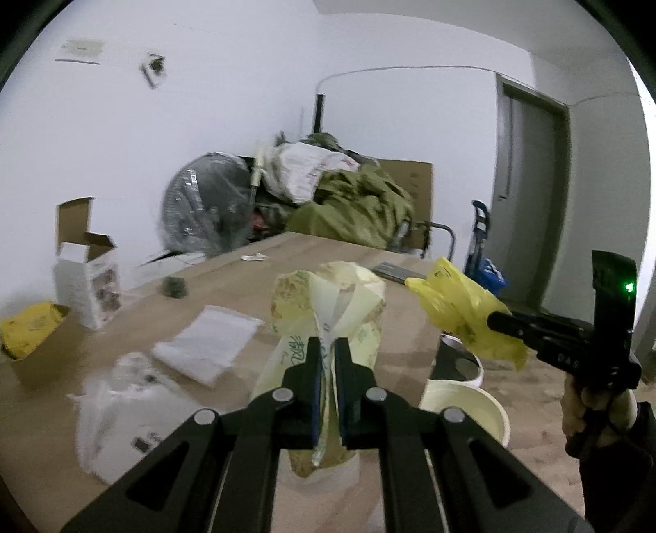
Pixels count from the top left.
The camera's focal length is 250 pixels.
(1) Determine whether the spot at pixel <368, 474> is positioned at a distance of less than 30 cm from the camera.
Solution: Yes.
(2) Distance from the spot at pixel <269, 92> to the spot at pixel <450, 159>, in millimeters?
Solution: 1462 mm or so.
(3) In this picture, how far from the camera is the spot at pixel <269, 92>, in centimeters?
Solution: Approximately 117.4 cm.
